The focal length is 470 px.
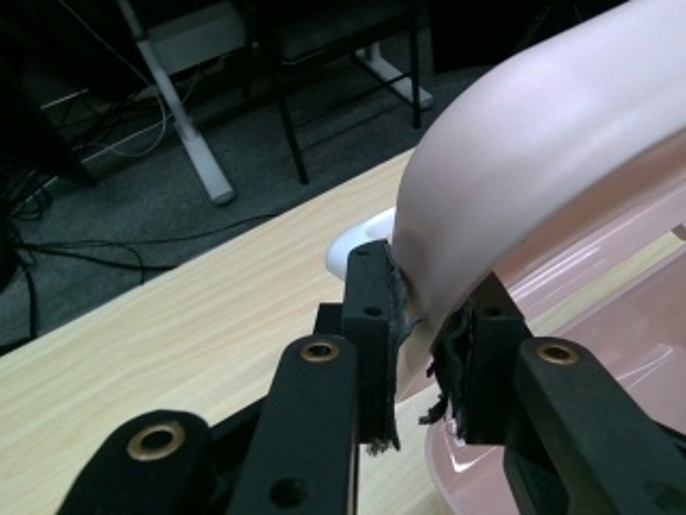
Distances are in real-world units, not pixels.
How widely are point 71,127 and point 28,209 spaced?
44.3 cm

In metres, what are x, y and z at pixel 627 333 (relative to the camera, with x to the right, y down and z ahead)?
(0.172, 0.046, 0.269)

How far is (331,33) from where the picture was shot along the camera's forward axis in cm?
115.5

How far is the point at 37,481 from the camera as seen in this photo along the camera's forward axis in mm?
340

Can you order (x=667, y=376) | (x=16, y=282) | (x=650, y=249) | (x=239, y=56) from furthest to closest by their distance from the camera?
1. (x=239, y=56)
2. (x=16, y=282)
3. (x=650, y=249)
4. (x=667, y=376)

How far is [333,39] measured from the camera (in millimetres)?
1156

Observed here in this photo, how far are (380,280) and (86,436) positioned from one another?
0.352m

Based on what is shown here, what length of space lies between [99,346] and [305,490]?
41.2 cm

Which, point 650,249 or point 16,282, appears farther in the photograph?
point 16,282

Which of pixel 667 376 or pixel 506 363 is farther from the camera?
pixel 667 376

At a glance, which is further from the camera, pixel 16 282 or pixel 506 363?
pixel 16 282

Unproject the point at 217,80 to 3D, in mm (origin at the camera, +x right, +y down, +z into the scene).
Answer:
(-490, -698, 1854)

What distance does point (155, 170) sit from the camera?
5.297ft

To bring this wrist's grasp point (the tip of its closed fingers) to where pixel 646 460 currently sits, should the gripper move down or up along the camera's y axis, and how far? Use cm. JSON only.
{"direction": "down", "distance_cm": 1.7}

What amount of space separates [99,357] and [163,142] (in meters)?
1.467

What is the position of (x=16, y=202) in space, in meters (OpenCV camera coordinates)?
(-1.083, -0.182, 1.598)

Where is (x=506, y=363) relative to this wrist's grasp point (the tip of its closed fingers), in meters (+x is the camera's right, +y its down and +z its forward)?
(0.011, 0.012, -0.033)

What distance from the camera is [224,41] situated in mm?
1511

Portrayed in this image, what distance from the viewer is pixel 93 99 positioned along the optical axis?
73.99 inches

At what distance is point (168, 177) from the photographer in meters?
1.581

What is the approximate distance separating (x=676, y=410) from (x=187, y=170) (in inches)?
60.75

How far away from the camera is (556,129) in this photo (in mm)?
71

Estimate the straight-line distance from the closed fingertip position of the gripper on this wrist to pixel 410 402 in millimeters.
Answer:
235

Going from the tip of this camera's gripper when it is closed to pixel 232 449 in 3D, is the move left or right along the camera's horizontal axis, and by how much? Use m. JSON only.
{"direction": "left", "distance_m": 0.034}

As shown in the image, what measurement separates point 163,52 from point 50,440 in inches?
53.74

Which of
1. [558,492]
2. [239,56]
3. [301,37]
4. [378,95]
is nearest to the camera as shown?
[558,492]

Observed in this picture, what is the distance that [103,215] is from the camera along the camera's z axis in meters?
1.516
